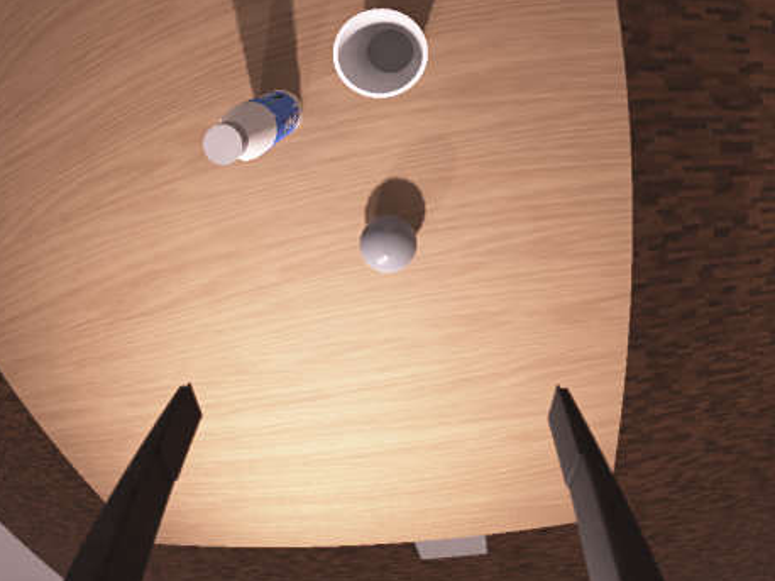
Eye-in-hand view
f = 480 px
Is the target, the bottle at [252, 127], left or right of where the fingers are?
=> left
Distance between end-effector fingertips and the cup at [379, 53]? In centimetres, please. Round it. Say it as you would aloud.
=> thirty-seven centimetres
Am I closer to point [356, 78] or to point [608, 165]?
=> point [356, 78]
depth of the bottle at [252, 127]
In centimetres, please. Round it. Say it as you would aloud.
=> thirty centimetres
